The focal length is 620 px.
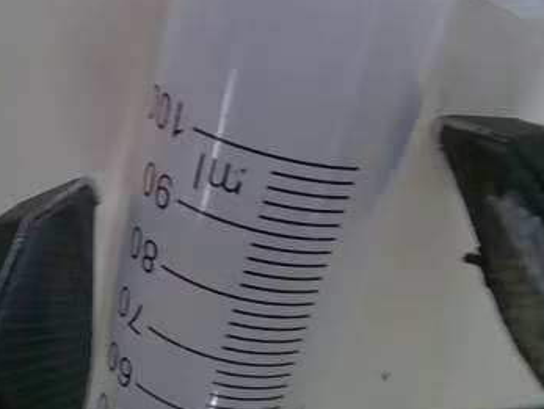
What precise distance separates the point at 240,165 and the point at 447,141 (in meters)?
0.034

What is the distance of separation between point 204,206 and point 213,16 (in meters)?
0.025

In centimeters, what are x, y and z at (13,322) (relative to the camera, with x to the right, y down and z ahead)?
(-2.9, 1.3, 6.7)

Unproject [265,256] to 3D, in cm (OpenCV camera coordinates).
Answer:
(-0.1, 0.7, 8.6)

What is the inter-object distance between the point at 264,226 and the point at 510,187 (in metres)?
0.031

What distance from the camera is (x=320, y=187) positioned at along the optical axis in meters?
0.084

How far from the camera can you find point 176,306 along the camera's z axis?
0.298ft

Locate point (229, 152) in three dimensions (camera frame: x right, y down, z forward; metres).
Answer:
(-0.006, -0.007, 0.081)

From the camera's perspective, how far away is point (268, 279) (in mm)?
87

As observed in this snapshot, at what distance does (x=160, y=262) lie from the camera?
91 millimetres

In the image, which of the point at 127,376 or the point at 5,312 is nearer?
the point at 5,312

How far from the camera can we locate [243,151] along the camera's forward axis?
0.264ft

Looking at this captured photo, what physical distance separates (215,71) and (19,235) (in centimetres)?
3.2

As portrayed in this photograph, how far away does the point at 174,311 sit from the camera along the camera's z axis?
0.299ft

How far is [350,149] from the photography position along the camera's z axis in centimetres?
8.3

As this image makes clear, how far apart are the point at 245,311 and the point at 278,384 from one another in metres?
0.014

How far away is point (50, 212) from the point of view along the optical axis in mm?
82

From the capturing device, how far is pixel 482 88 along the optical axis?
0.334 feet

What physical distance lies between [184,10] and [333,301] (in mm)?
47
